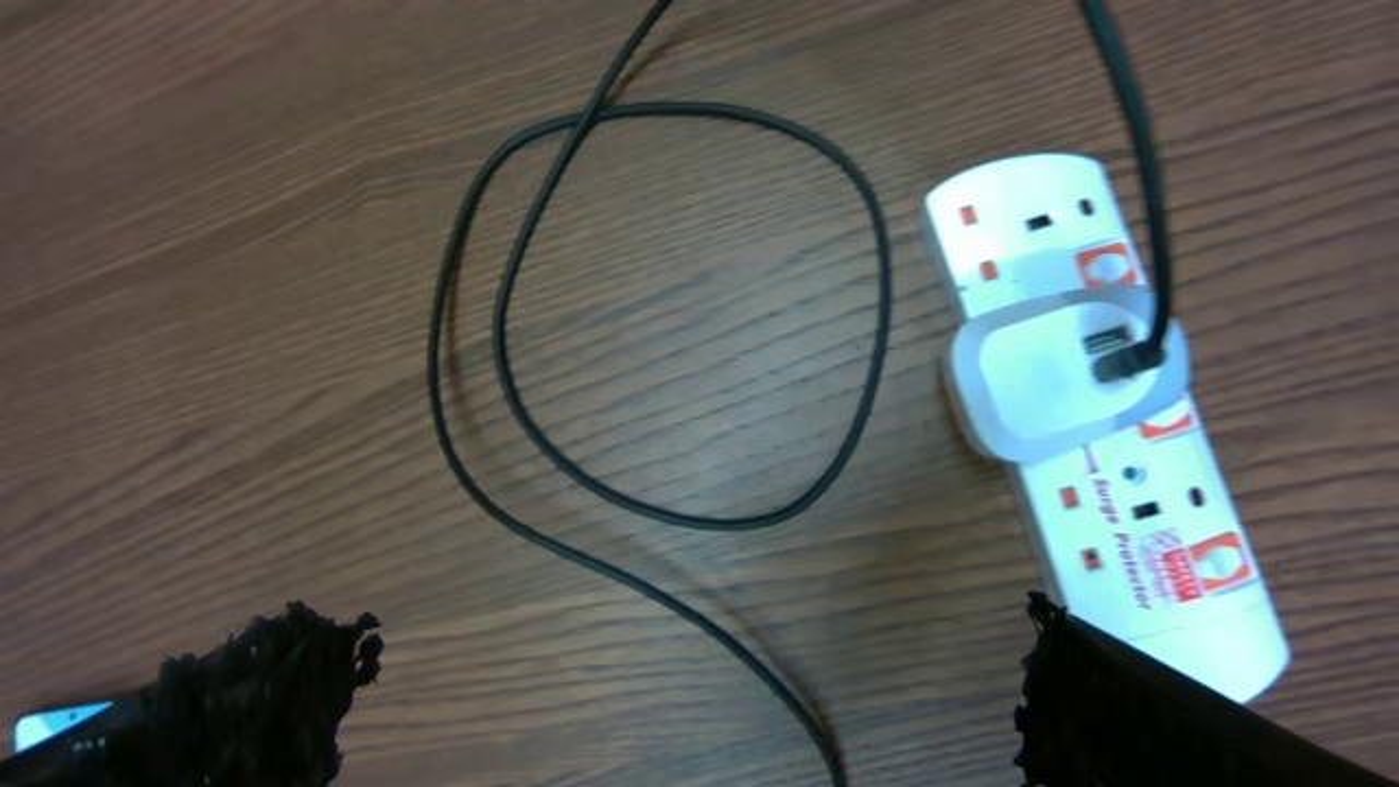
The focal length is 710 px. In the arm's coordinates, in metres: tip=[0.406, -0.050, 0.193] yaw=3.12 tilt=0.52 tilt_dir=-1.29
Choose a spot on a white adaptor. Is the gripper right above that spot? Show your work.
White adaptor: pixel (1139, 543)
Where the gripper would land: (776, 510)
Offset right in the picture ~ 0.126 m
Offset up in the picture ~ -0.006 m
Picture right, in the arm's axes = (cos(yaw), sin(yaw)) = (cos(3.12), sin(3.12)) = (-1.000, 0.022)
Picture up, in the arm's axes = (-sin(yaw), cos(yaw)) = (-0.022, -1.000)
Move = offset right * picture right + offset up * picture up = 0.126 * (-1.000, 0.022) + (-0.006) * (-0.022, -1.000) = (-0.126, 0.009) m
New position = tip + move = (0.406, -0.050) + (-0.126, 0.009) = (0.280, -0.041) m
Length of the move = sqrt((-0.126)**2 + 0.009**2) = 0.126 m
Lined up (within 0.02 m)? 0.126 >= 0.02, so no
